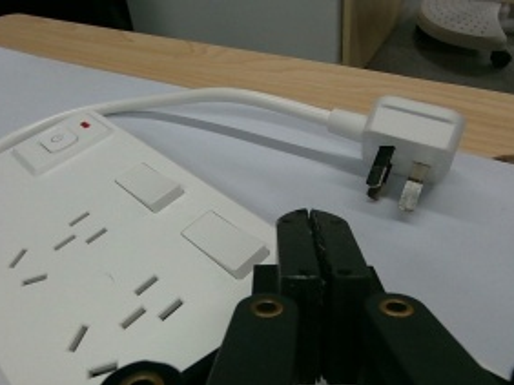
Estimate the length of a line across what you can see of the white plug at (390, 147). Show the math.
Real span ≈ 5.1 cm
Edge pixels: (330, 127), (449, 167)
Span in pixels = √((449 - 330)² + (167 - 127)²) = 126 px
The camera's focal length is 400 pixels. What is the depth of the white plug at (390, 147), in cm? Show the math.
Distance = focal length · real span / span in pixels = 400 · 5.1 / 126 = 16.2 cm
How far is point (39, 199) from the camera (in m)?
0.153
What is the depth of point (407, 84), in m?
0.272
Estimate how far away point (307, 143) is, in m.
0.202
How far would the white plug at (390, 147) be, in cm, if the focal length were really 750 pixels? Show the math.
Distance = focal length · real span / span in pixels = 750 · 5.1 / 126 = 30.4 cm
